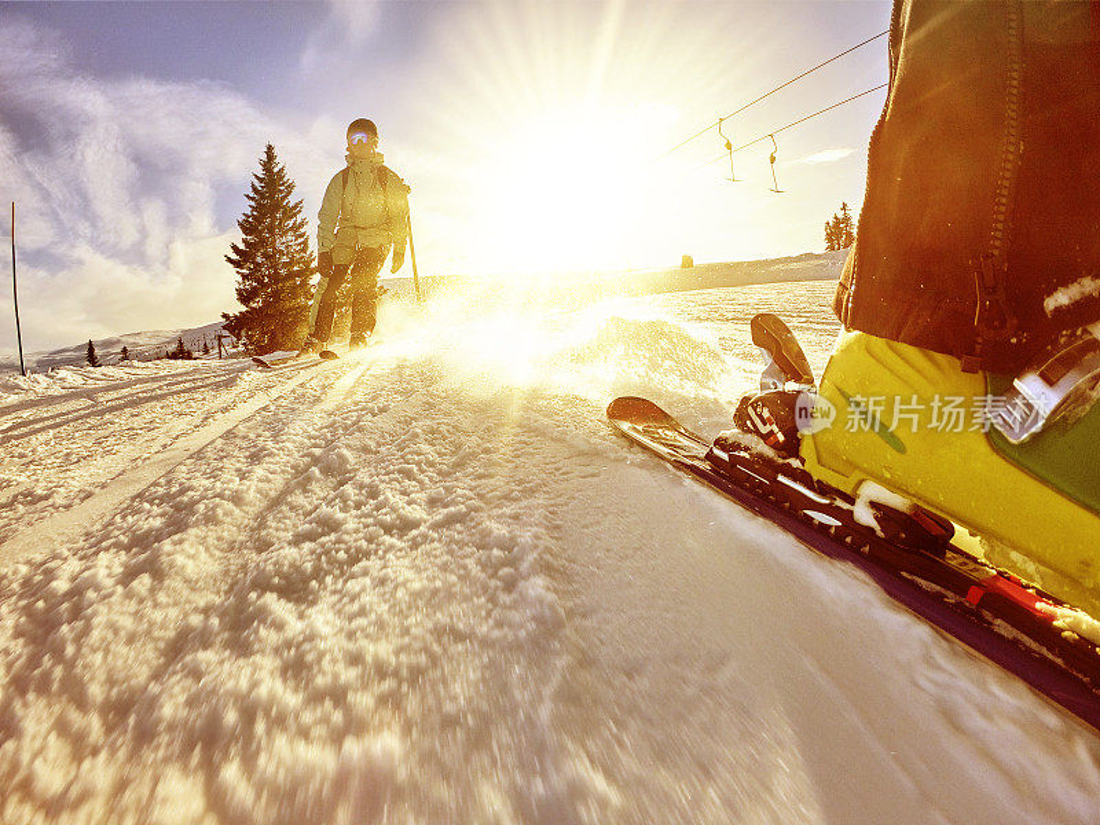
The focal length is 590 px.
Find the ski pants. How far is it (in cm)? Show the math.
Position in the image: (358, 293)
Endpoints: (318, 340), (381, 246)
Size in the image = √((381 − 318)² + (340 − 246)²) = 113 px
True size ≈ 84.9 cm
Distance from the camera = focal length × true size / size in the image = 590 × 84.9 / 113 = 443.3 cm
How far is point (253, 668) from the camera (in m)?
1.703
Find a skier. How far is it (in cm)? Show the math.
Position in the image: (356, 237)
Endpoints: (323, 347), (376, 127)
Size in the image = √((376 − 323)² + (347 − 127)²) = 226 px
True size ≈ 164.6 cm
Distance from the camera = focal length × true size / size in the image = 590 × 164.6 / 226 = 429.7 cm
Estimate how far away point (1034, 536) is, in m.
1.797
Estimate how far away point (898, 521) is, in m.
1.968
